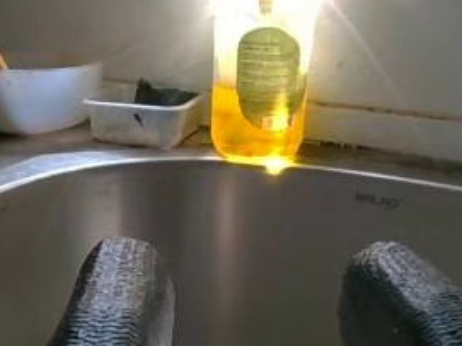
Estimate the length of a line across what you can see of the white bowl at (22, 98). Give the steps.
Real span: about 5.1 cm
Edge pixels: (22, 68), (24, 133)
Span in pixels = sqrt((24 - 22)^2 + (133 - 68)^2) = 65 px
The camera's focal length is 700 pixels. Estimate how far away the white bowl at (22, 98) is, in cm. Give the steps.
Distance = focal length * real span / span in pixels = 700 * 5.1 / 65 = 54.9 cm
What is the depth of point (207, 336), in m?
0.524
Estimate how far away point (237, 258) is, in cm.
50.9
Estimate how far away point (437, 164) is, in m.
0.498
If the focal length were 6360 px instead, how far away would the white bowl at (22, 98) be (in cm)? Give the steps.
Distance = focal length * real span / span in pixels = 6360 * 5.1 / 65 = 499.0 cm
